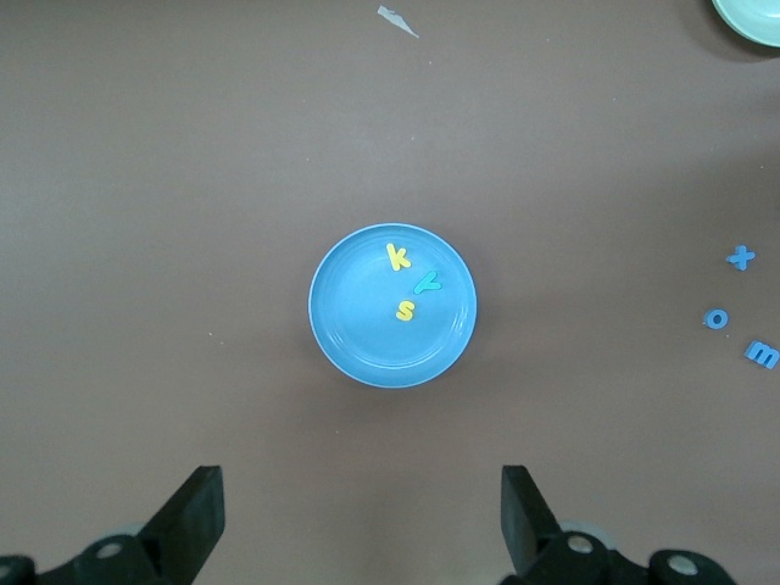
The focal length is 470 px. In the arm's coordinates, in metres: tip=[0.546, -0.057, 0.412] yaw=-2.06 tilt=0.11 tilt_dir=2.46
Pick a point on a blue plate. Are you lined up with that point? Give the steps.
Blue plate: at (394, 293)
Where the gripper would land: (392, 283)
Error right in the image ≈ 0.003 m
Error up in the image ≈ -0.011 m
Image right, in the arm's axes = (cos(yaw), sin(yaw)) = (cos(-2.06), sin(-2.06)) = (-0.470, -0.883)
Image up, in the arm's axes = (-sin(yaw), cos(yaw)) = (0.883, -0.470)
Move = error right × image right + error up × image up = 0.003 × (-0.470, -0.883) + (-0.011) × (0.883, -0.470) = (-0.011, 0.003) m
Target = tip + move = (0.546, -0.057) + (-0.011, 0.003) = (0.535, -0.054) m
Length of the move = √((-0.011)² + 0.003²) = 0.011 m
Lined up (within 0.02 m)? 0.011 < 0.02, so yes
